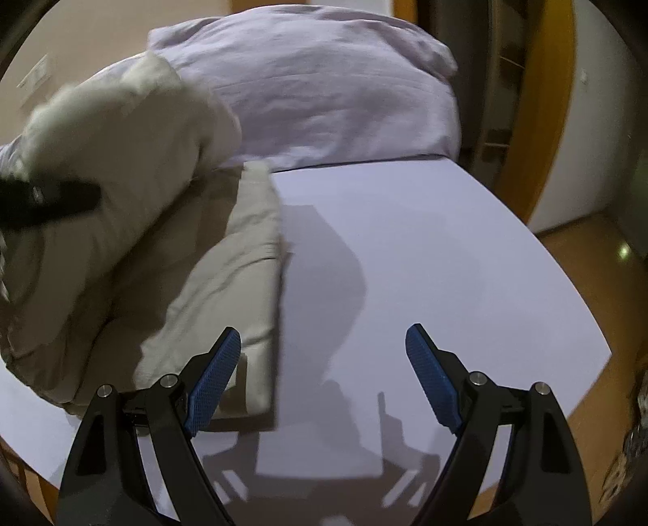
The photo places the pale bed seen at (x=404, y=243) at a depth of 265 mm.
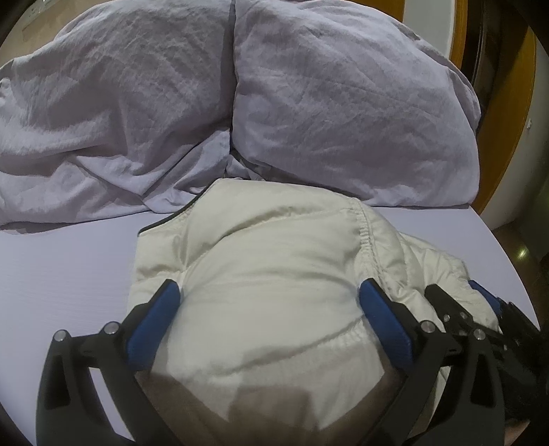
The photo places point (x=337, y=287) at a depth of 108 mm.
